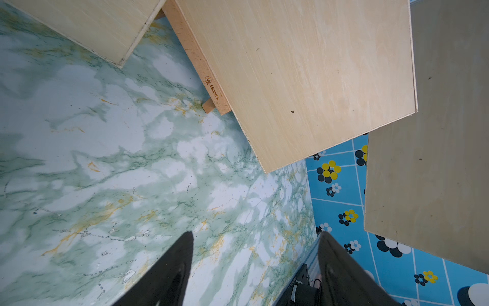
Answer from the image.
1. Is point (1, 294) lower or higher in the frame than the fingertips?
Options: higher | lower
lower
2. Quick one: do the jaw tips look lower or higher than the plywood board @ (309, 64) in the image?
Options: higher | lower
lower
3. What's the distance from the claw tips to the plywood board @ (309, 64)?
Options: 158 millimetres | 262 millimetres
262 millimetres
